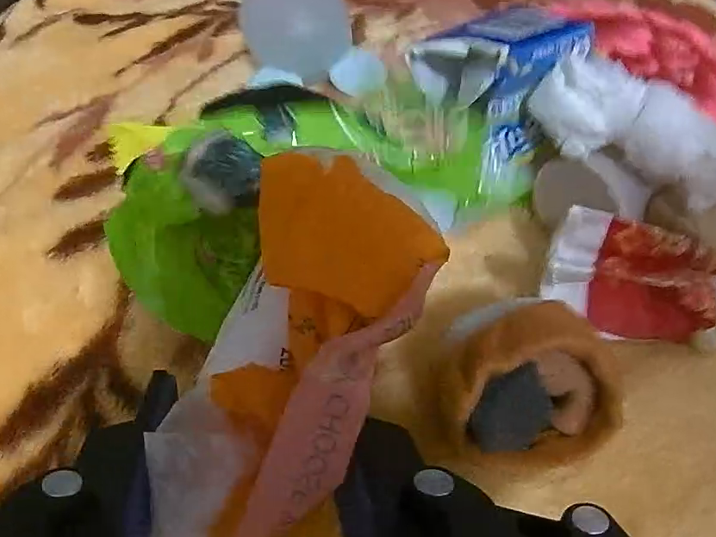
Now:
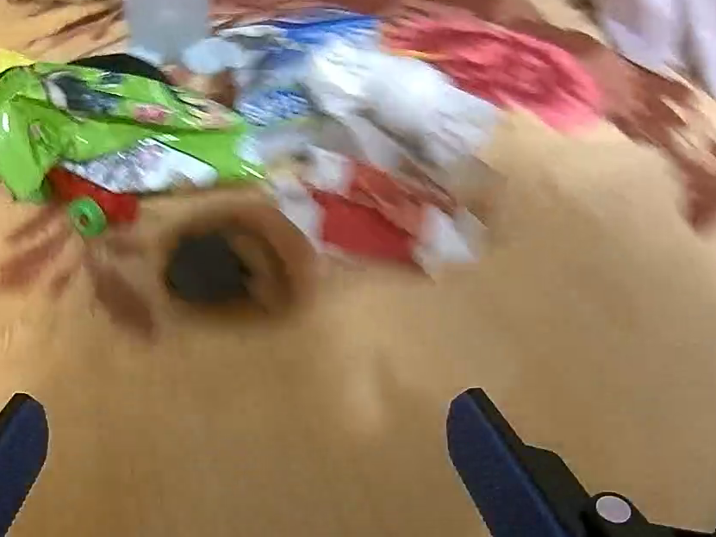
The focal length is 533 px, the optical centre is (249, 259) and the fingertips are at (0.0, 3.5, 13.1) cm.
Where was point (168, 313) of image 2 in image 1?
[465, 465]
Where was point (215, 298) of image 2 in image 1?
[526, 443]
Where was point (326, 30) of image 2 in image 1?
[552, 46]
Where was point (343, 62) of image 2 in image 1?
[581, 88]
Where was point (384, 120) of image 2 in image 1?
[635, 161]
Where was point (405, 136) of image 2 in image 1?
[658, 180]
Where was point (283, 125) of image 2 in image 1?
[505, 170]
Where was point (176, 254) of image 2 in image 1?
[477, 393]
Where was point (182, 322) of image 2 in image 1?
[485, 475]
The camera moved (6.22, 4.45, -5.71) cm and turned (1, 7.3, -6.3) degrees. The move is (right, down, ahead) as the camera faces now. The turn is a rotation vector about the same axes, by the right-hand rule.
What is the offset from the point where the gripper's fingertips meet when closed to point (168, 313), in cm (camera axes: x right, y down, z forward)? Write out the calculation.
In image 1: (465, 465)
Lens distortion: too large to triangulate
Estimated depth ≈ 19.4 cm
Right of the camera = (x - centre x) · depth / focal length = (168 - 249) · 19.4 / 533 = -2.9 cm
Down from the camera = (y - centre y) · depth / focal length = (313 - 259) · 19.4 / 533 = 2.0 cm
From the fingertips = (right, down, depth) - fingertips = (-2.9, 2.0, 19.4) - (0.0, 3.5, 13.1) = (-2.9, -1.5, 6.3) cm
If I closed now, would that point be between the fingertips? no
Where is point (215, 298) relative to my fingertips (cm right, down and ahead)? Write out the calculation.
In image 1: (526, 443)
Lens distortion: too large to triangulate
Estimated depth ≈ 18.5 cm
Right of the camera = (x - centre x) · depth / focal length = (215 - 249) · 18.5 / 533 = -1.2 cm
Down from the camera = (y - centre y) · depth / focal length = (298 - 259) · 18.5 / 533 = 1.4 cm
From the fingertips = (right, down, depth) - fingertips = (-1.2, 1.4, 18.5) - (0.0, 3.5, 13.1) = (-1.2, -2.1, 5.4) cm
If I closed now, would that point be between the fingertips? no
